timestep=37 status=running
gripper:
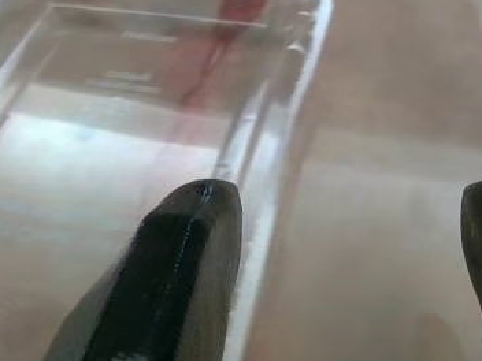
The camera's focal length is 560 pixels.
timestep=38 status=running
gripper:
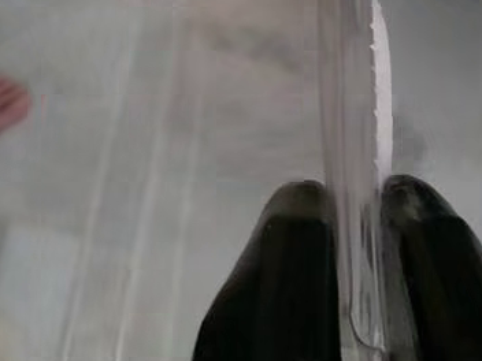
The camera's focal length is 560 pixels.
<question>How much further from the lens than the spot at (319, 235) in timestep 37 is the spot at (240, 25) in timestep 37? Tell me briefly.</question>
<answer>Depth difference is 48 mm.</answer>
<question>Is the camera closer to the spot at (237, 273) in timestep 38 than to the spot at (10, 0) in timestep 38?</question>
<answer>Yes.</answer>
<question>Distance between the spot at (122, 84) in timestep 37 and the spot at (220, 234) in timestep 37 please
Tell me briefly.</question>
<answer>approx 94 mm</answer>
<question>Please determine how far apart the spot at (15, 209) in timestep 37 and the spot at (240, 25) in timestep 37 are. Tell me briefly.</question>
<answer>Around 88 mm, point to point.</answer>
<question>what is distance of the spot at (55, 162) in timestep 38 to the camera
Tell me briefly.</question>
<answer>The camera is 794 mm from the spot at (55, 162) in timestep 38.</answer>
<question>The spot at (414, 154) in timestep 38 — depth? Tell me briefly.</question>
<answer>Around 615 mm.</answer>
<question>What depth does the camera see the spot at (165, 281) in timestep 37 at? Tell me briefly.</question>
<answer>The spot at (165, 281) in timestep 37 sits about 69 mm away.</answer>
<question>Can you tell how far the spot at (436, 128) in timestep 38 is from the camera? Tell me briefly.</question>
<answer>It's 609 mm away.</answer>
